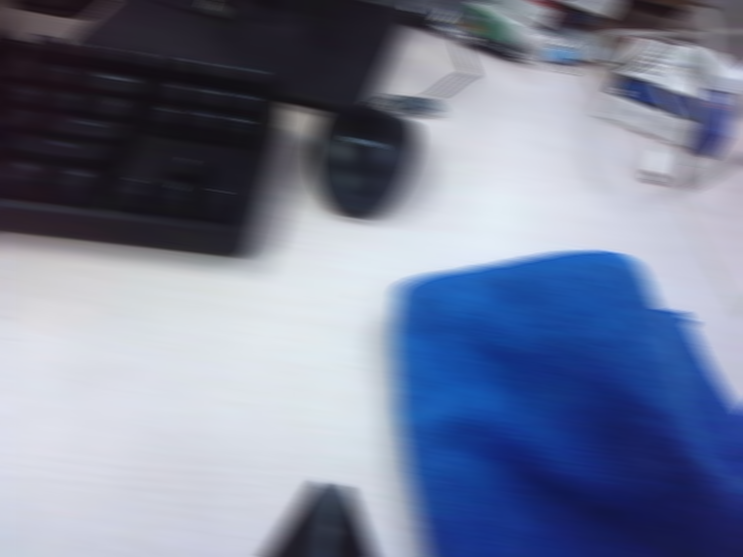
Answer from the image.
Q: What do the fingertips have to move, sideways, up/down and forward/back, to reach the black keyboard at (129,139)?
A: Left: 12.7 cm, up: 0.8 cm, forward: 21.7 cm
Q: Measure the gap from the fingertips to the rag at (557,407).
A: 11.9 cm
